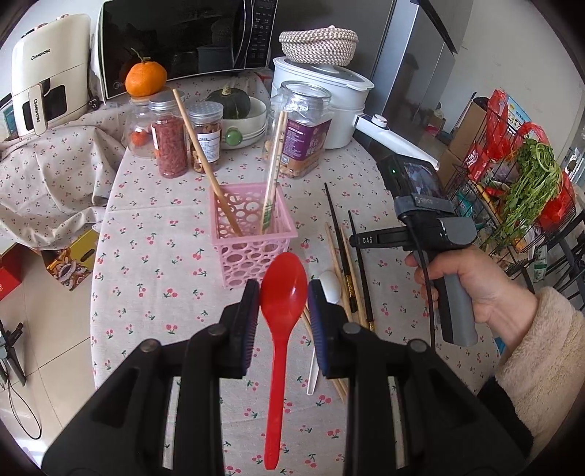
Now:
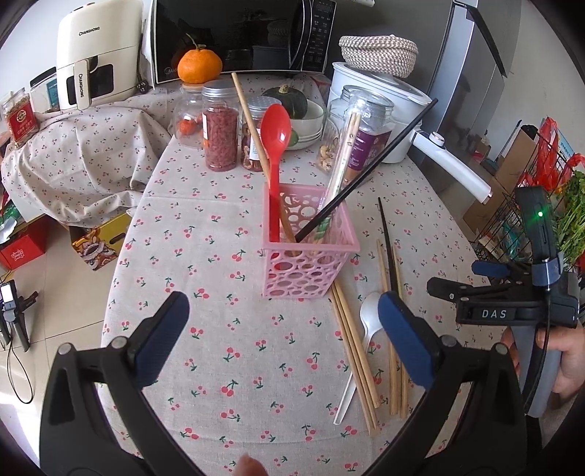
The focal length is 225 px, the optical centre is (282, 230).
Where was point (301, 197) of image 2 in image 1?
[244, 194]
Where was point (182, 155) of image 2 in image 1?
[137, 166]
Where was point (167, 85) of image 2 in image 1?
[117, 99]
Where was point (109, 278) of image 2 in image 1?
[87, 293]
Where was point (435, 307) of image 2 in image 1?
[389, 278]
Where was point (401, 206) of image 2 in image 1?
[348, 188]
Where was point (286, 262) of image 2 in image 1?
[236, 254]
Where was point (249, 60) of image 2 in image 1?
[195, 62]
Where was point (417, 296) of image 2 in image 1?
[369, 269]
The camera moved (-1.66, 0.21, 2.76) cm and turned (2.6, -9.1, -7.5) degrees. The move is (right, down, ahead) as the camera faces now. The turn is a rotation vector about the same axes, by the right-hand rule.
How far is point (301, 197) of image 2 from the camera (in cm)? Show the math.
In image 1: (244, 194)
Lens distortion: small
Corrected for the turn = (244, 194) rotated by (-2.6, 9.1, 7.5) degrees = (284, 203)
Parallax in x = 284 - 301 = -17 px
Pixels from centre = 284 - 282 = 2 px
Depth = (focal length · move right - pixels from centre · move ahead) / parallax = (225 · (-1.66) - 2 · 2.76) / (-17) = (-373.5 - 5.52) / (-17) = -379.02 / (-17) = 22.3 cm
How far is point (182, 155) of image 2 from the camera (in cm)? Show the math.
In image 1: (137, 166)
Lens distortion: too large to triangulate
Depth by eye ≈ 37.7 cm
